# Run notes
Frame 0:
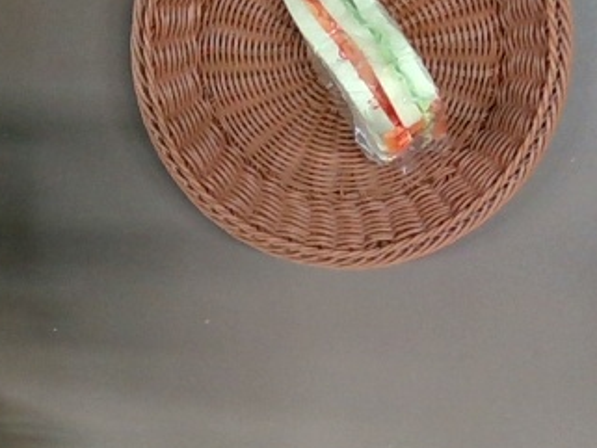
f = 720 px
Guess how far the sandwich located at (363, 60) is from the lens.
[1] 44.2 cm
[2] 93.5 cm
[1]
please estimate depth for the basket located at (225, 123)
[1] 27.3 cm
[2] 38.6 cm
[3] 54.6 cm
[3]
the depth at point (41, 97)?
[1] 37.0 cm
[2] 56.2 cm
[2]
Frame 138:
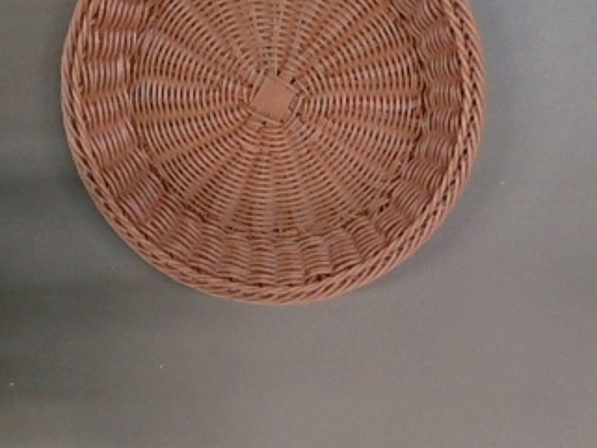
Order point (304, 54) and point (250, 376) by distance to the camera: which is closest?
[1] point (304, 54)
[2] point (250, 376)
[1]
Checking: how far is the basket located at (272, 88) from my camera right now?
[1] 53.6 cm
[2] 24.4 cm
[1]
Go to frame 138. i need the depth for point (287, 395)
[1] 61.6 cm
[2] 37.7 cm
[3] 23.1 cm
[1]
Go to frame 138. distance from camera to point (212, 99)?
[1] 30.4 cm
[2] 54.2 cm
[2]
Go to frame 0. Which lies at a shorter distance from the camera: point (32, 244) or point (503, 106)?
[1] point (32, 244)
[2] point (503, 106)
[2]
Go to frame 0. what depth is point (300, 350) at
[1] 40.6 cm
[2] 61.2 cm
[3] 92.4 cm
[2]
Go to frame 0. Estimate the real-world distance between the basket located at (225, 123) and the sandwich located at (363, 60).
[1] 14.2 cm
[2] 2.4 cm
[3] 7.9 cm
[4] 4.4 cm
[1]
